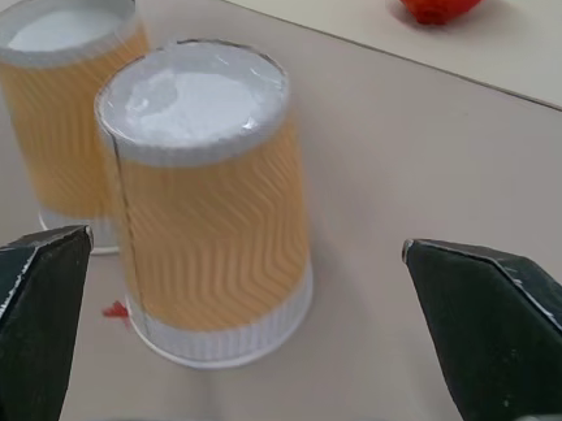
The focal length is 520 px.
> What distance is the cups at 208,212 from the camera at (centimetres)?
14.2 cm
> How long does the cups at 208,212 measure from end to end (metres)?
0.110 m
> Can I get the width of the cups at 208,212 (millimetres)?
59 mm
